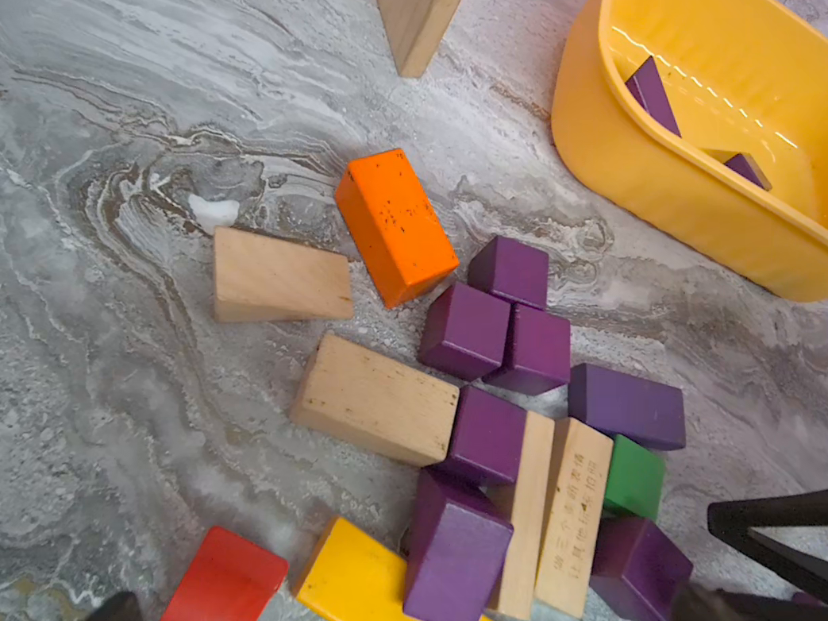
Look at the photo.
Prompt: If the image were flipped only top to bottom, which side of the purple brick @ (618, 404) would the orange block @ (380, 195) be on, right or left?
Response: left

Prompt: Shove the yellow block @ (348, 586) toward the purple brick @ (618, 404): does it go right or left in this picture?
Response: right

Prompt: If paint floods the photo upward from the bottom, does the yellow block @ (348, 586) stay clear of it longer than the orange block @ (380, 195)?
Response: no

